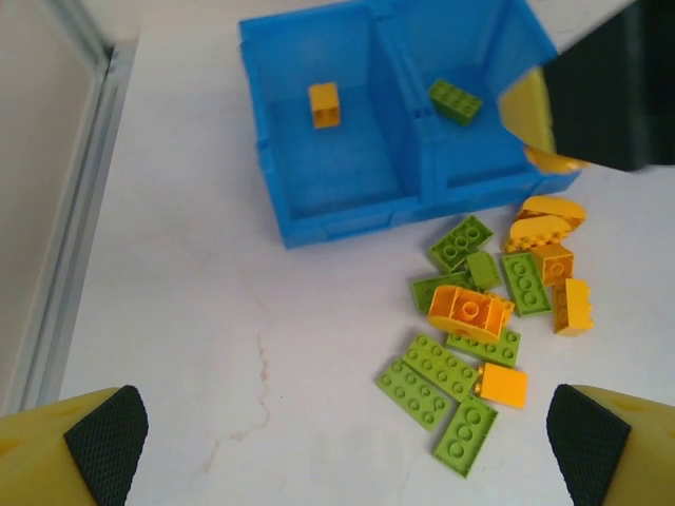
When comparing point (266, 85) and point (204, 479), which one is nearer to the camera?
point (204, 479)

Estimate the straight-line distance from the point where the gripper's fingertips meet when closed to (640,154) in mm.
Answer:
145

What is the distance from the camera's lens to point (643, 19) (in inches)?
5.51

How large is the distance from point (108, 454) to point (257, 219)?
39.7cm

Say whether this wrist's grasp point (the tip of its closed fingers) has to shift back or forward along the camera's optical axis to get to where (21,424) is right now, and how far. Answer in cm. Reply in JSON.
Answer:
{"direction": "back", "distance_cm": 2.1}

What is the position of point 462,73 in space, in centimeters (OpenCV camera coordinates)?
(16.3, -23.6, 54.1)

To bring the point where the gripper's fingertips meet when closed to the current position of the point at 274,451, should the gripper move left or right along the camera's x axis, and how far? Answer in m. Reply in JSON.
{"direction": "left", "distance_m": 0.058}

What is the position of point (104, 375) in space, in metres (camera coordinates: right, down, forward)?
(-0.228, 0.121, 0.403)

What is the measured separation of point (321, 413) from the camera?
0.381 metres

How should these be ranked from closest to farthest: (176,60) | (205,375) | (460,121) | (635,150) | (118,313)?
(635,150), (205,375), (118,313), (460,121), (176,60)

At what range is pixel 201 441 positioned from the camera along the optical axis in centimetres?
37.5

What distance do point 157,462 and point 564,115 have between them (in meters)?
0.407

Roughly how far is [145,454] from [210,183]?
0.954ft

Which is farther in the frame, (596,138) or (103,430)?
(596,138)

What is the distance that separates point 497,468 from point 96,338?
0.402m

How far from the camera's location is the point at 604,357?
39.1 cm

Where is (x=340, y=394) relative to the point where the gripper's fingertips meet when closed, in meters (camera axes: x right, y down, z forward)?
(0.000, 0.098, 0.293)

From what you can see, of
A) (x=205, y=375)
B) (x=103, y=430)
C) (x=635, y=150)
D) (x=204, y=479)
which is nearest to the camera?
(x=103, y=430)

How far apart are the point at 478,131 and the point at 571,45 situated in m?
0.363

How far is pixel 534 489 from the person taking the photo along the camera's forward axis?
0.349 metres

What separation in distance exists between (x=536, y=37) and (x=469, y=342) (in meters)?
0.316

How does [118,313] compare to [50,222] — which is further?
[50,222]

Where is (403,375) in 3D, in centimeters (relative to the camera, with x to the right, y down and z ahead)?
(6.1, 11.4, 38.4)

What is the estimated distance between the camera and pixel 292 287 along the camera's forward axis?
1.420ft

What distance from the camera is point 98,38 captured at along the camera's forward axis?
60.8 centimetres

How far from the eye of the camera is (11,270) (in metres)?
0.455

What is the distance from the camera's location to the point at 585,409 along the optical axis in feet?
0.261
